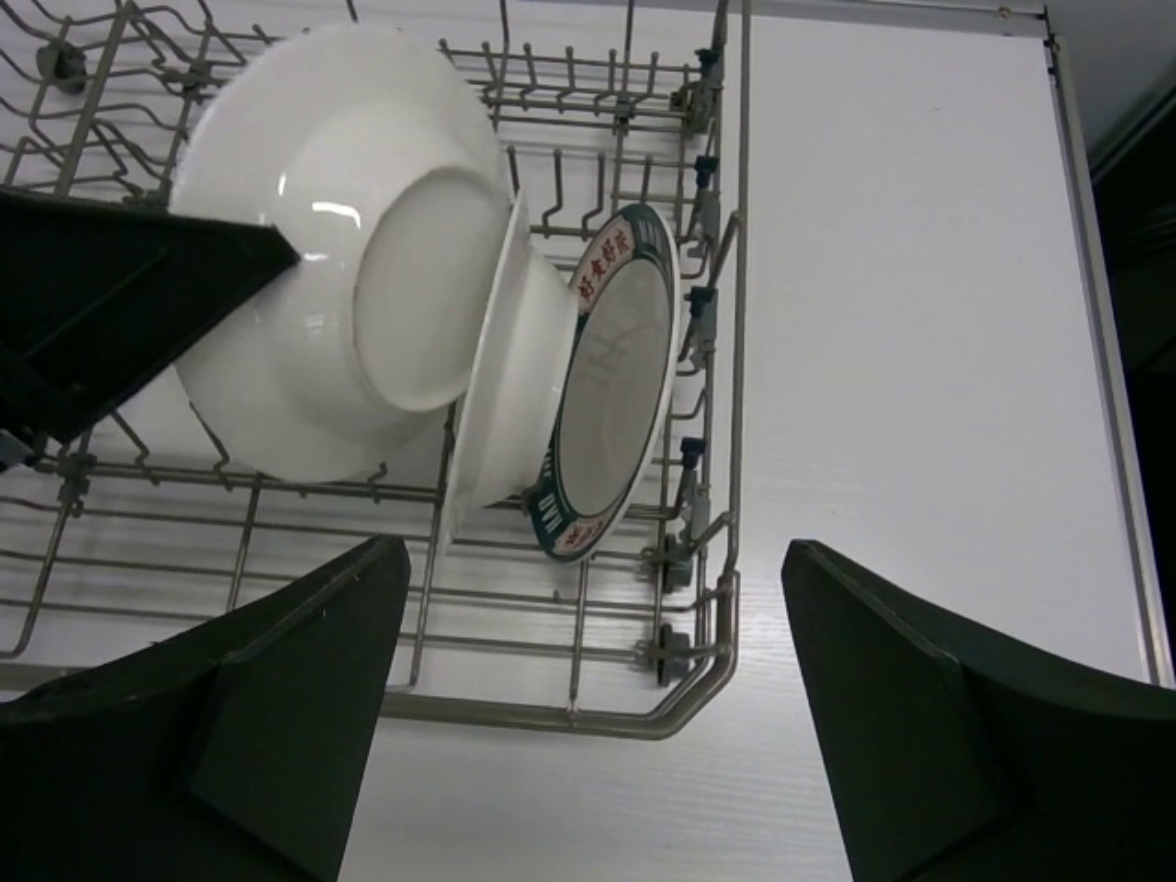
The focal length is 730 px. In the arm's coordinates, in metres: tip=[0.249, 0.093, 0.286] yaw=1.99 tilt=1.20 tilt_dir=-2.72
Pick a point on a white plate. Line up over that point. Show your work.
White plate: at (627, 283)
Going straight down, the gripper lands at: (599, 656)
Error right in the picture ≈ 0.017 m
Error up in the picture ≈ 0.175 m
Picture right, in the arm's axes = (cos(yaw), sin(yaw)) = (cos(1.99), sin(1.99)) = (-0.407, 0.913)
Picture up, in the arm's axes = (-sin(yaw), cos(yaw)) = (-0.913, -0.407)
Move = error right × picture right + error up × picture up = 0.017 × (-0.407, 0.913) + 0.175 × (-0.913, -0.407) = (-0.167, -0.056) m
New position = tip + move = (0.249, 0.093) + (-0.167, -0.056) = (0.082, 0.037) m
Length of the move = √((-0.167)² + (-0.056)²) = 0.176 m
Lined up already (within 0.02 m)? 0.176 ≥ 0.02, so no
